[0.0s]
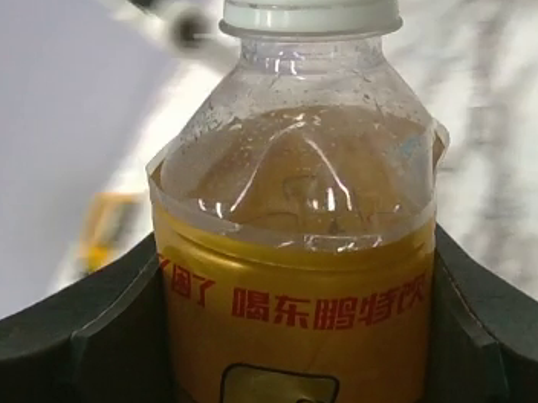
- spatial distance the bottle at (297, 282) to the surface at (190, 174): 2.6 cm
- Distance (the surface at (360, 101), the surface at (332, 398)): 4.9 cm
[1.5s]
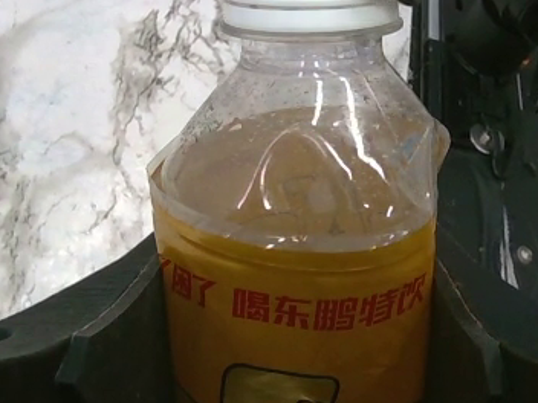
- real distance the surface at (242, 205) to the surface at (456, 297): 3.7 cm
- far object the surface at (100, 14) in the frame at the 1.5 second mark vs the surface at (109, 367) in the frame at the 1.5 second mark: the surface at (100, 14) in the frame at the 1.5 second mark
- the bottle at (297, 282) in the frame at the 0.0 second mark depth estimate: 9.2 cm
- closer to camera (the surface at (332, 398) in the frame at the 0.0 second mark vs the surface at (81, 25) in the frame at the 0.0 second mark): the surface at (332, 398) in the frame at the 0.0 second mark
